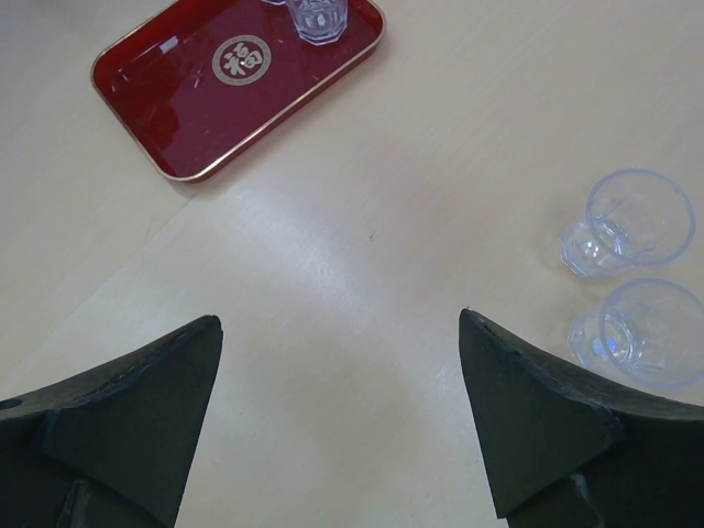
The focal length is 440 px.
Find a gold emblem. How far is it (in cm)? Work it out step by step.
Position in the image: (243, 57)
Endpoints: (212, 60), (271, 60)
Size in pixels = 271 − 212 = 59 px
Real size ≈ 5.5 cm
Distance from the camera = focal length × real size / size in pixels = 440 × 5.5 / 59 = 41.0 cm
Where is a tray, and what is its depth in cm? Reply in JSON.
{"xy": [194, 105], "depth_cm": 39.0}
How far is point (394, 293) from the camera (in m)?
0.335
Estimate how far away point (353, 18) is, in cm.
39.9
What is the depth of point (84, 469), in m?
0.074
